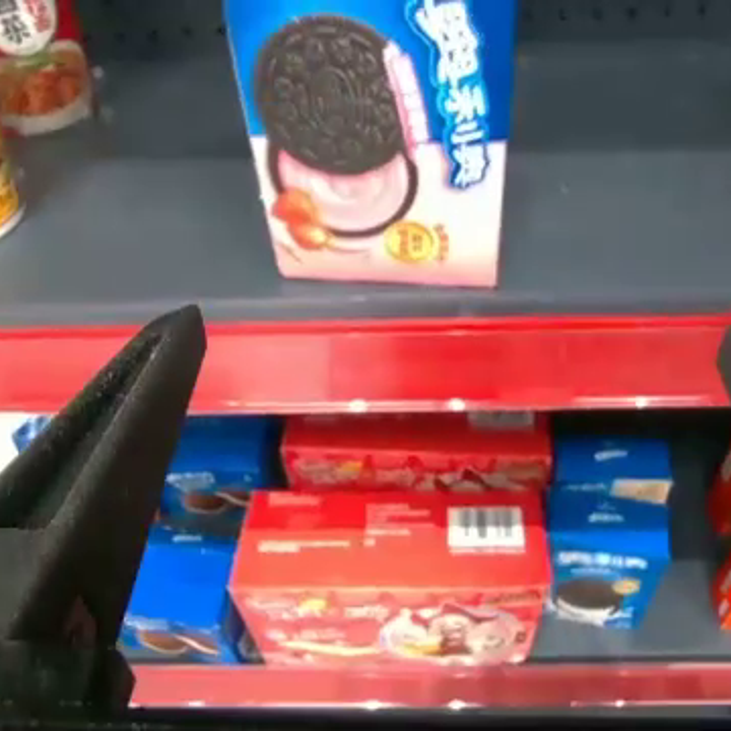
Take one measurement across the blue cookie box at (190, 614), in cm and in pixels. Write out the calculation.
Actual span ~ 10.8 cm
Edge pixels: (186, 661), (198, 538)
Apparent span = sqrt((198 - 186)**2 + (661 - 538)**2) = 124 px
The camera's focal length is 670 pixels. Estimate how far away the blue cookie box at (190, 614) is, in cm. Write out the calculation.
Distance from the camera = focal length * actual span / apparent span = 670 * 10.8 / 124 = 58.4 cm
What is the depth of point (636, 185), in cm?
33.1
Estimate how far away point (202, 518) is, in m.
0.567
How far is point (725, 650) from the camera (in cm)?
56.4
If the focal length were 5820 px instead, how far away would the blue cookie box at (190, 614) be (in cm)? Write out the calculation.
Distance from the camera = focal length * actual span / apparent span = 5820 * 10.8 / 124 = 506.9 cm
